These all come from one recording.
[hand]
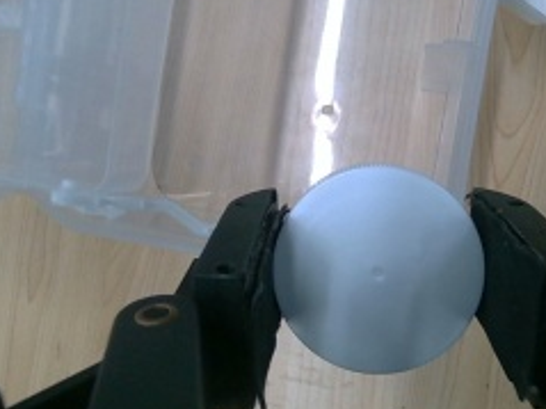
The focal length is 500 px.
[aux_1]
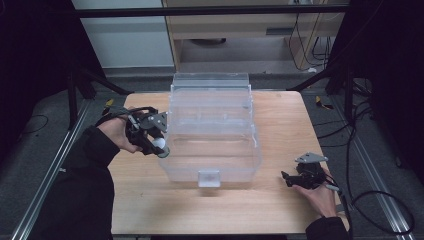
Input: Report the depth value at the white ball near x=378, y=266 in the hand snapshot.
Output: roughly 88 millimetres
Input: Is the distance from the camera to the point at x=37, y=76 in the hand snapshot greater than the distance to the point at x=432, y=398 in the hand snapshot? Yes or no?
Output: yes
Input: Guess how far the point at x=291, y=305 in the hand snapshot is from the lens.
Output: roughly 92 millimetres
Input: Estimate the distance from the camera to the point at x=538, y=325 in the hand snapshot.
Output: roughly 71 millimetres
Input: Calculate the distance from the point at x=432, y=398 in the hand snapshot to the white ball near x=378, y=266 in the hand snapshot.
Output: roughly 234 millimetres
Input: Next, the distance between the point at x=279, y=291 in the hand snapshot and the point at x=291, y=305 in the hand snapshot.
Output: roughly 3 millimetres
